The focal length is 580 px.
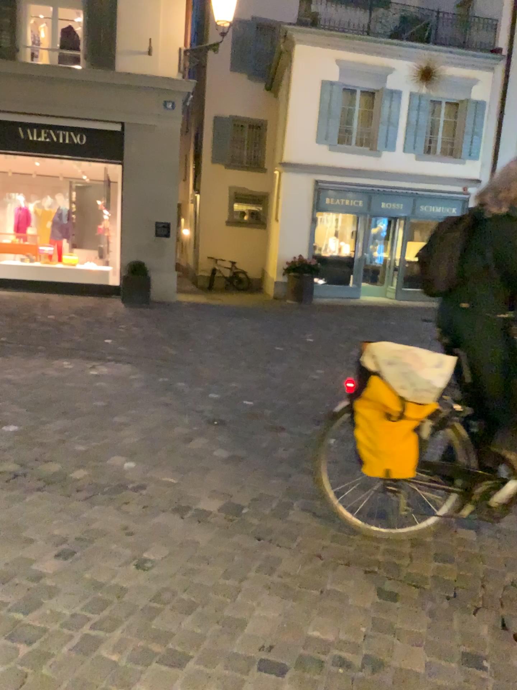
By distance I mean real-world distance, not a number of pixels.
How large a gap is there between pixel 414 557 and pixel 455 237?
137 cm

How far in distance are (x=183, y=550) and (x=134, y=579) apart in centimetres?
28

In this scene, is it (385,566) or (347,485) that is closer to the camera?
(385,566)

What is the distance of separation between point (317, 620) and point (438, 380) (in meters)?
0.95

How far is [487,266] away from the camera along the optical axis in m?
2.24

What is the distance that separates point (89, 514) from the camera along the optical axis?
2.66 meters

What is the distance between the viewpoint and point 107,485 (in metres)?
2.98

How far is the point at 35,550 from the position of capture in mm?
2338

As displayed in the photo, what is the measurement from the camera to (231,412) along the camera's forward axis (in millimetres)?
4266

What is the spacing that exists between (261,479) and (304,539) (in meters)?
0.62

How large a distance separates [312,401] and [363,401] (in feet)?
7.77

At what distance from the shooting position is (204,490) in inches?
118

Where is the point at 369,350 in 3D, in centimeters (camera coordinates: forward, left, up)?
(222, -43, -5)

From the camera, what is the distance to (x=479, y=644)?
1979mm

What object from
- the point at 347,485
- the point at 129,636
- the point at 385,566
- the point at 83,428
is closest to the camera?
the point at 129,636

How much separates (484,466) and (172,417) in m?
2.20

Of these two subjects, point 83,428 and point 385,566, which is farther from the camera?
point 83,428

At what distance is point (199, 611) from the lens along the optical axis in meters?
2.02

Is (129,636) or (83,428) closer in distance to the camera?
(129,636)

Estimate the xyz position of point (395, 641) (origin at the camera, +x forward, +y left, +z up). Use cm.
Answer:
(195, -47, -103)

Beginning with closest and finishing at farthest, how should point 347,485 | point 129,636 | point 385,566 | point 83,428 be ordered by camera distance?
point 129,636, point 385,566, point 347,485, point 83,428

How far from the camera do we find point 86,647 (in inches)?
70.7

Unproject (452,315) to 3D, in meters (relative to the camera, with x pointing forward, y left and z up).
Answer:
(2.34, -0.79, 0.09)
